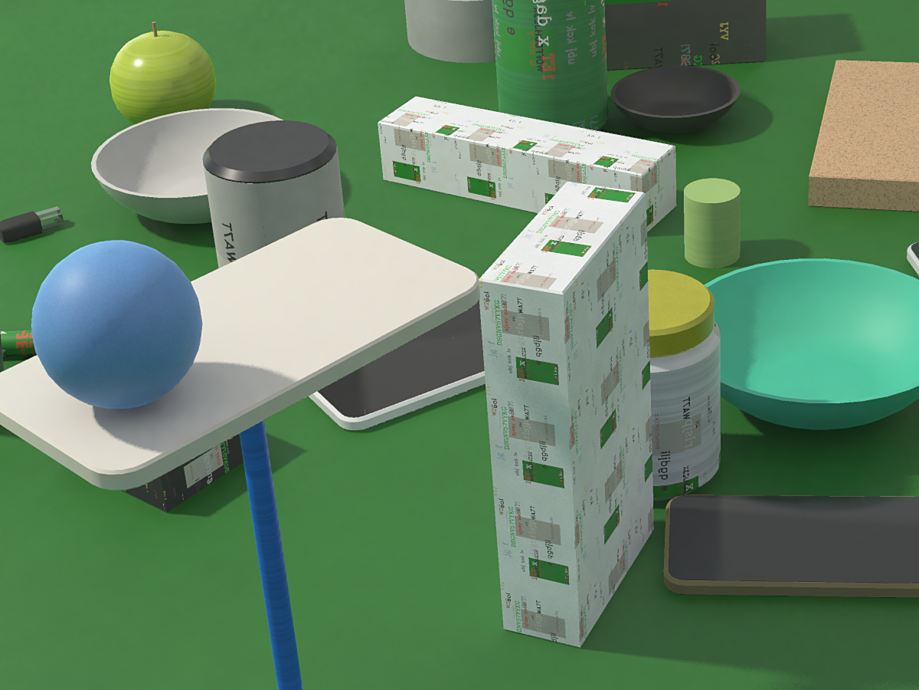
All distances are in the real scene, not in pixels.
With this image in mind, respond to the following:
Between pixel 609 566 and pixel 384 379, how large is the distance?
0.22 metres

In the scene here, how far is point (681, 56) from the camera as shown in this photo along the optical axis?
1.40m

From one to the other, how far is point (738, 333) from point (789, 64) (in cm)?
40.5

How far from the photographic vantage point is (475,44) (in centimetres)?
143.0

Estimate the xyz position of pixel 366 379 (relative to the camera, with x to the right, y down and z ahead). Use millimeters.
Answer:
(-50, 19, 1049)

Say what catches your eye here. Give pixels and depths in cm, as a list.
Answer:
- plug (29, 224): 123.6 cm
- ball (116, 324): 63.2 cm

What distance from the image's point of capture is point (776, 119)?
1315 mm

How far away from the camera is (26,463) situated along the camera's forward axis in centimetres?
101.7

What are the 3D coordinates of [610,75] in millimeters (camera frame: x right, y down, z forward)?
(108, -193, 1400)

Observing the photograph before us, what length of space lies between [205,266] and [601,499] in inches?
16.53

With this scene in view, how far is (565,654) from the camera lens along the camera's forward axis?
85.5cm

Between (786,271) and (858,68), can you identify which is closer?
(786,271)

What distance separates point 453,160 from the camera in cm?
123.7

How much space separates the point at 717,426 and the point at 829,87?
483 millimetres

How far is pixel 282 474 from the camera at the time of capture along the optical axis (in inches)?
39.04

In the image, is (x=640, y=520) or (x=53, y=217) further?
(x=53, y=217)

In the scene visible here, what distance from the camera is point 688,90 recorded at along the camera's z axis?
134.4cm

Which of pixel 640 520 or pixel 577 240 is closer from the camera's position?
pixel 577 240
